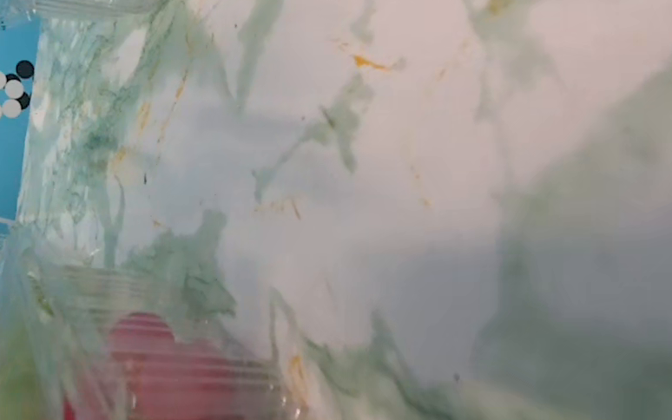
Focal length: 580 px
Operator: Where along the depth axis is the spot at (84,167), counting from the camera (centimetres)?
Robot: 30.7 centimetres
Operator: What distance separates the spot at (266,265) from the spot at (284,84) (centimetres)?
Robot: 4.6 centimetres
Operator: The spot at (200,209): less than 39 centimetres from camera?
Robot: Yes
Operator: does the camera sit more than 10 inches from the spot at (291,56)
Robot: No
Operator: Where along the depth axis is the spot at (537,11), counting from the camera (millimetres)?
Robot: 102 millimetres
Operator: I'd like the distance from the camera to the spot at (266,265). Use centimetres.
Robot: 15.8 centimetres
